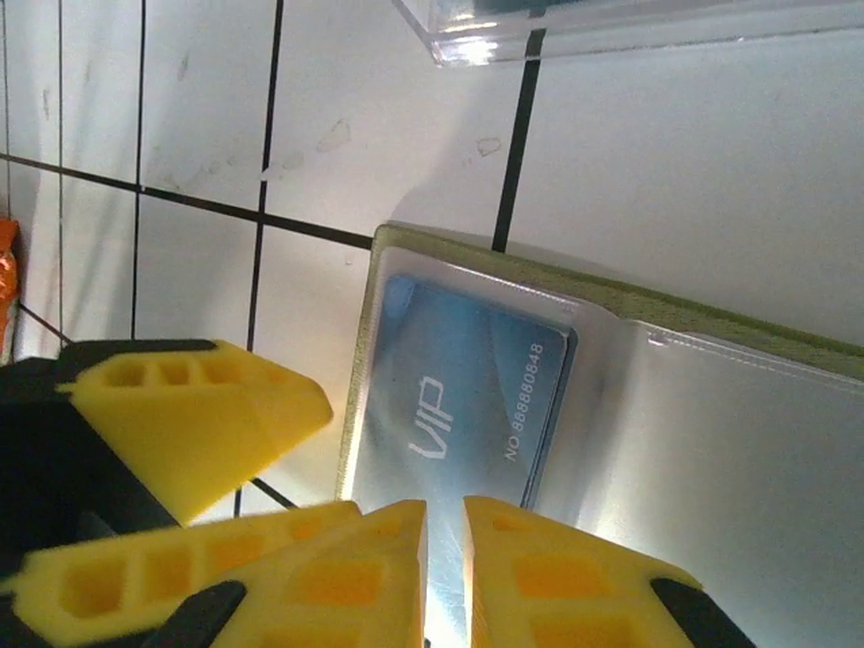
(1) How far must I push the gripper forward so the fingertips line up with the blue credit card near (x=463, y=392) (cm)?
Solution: About 4.1 centimeters, forward only.
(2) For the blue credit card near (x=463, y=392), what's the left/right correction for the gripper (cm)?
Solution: Estimate: 0.6 centimeters to the right.
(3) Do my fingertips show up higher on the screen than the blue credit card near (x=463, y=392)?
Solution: No.
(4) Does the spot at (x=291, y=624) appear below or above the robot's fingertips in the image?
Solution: The spot at (x=291, y=624) appears below the robot's fingertips in the image.
